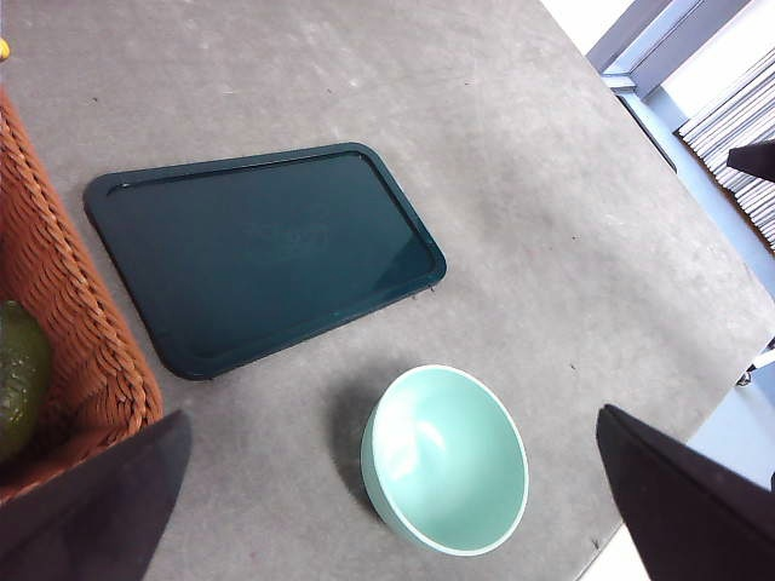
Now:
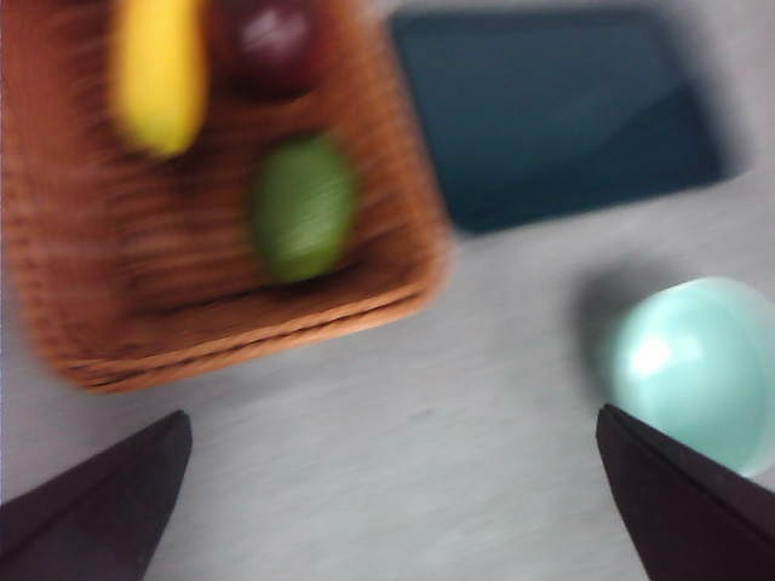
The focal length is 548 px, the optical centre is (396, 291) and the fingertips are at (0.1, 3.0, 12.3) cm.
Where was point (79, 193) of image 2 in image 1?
out of view
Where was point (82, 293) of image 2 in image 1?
out of view
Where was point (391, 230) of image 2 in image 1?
[97, 392]
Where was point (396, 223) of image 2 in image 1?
[100, 382]
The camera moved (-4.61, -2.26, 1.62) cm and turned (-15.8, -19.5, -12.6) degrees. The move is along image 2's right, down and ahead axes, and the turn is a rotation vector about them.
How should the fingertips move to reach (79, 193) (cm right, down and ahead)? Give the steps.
Same point in image 1: out of view, so can't triangulate
Estimated depth ≈ 28.3 cm
Right of the camera ≈ -16.2 cm
Down from the camera ≈ -5.0 cm
From the fingertips = (right, down, depth) - fingertips = (-16.2, -5.0, 28.3) - (0.1, 3.0, 12.3) = (-16.3, -8.0, 16.0) cm
Between the fingers? no
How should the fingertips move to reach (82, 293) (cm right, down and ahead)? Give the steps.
Same point in image 1: out of view, so can't triangulate
Estimated depth ≈ 25.9 cm
Right of the camera = (x - centre x) · depth / focal length = (82 - 396) · 25.9 / 548 = -14.8 cm
Down from the camera = (y - centre y) · depth / focal length = (293 - 291) · 25.9 / 548 = 0.1 cm
From the fingertips = (right, down, depth) - fingertips = (-14.8, 0.1, 25.9) - (0.1, 3.0, 12.3) = (-14.9, -2.9, 13.6) cm
Between the fingers? no
